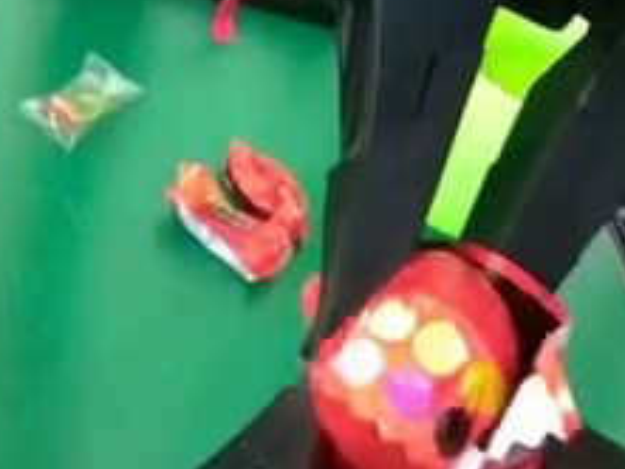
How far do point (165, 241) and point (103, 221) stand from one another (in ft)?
0.111

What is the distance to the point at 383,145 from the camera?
0.387 feet

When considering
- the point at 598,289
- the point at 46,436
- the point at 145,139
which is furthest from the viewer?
the point at 598,289

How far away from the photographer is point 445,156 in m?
0.118

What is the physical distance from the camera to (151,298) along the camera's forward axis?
0.461m

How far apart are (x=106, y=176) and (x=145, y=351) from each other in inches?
4.52

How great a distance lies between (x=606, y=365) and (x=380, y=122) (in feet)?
1.596

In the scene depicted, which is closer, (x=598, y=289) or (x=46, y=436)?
(x=46, y=436)

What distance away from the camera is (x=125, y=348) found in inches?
17.14

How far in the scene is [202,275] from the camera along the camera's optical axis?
0.484 metres

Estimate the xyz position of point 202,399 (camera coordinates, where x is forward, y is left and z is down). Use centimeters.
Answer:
(43.3, 5.2, 7.9)

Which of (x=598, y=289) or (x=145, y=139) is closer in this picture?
(x=145, y=139)

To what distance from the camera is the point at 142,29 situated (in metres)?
0.605

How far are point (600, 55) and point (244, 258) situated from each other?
0.377 m

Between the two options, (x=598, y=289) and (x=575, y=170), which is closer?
(x=575, y=170)

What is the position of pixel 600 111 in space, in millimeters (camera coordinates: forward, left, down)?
(119, -37, -16)

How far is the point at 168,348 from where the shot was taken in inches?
17.51

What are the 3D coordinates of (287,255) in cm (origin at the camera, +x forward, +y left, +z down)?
(50.4, 1.4, 1.2)

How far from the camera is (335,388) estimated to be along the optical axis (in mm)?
94

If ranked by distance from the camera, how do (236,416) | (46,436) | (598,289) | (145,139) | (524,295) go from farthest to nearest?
(598,289) → (145,139) → (236,416) → (46,436) → (524,295)

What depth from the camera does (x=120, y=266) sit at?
0.468 metres

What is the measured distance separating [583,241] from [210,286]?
374 mm

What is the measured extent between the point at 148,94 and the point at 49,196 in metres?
0.113
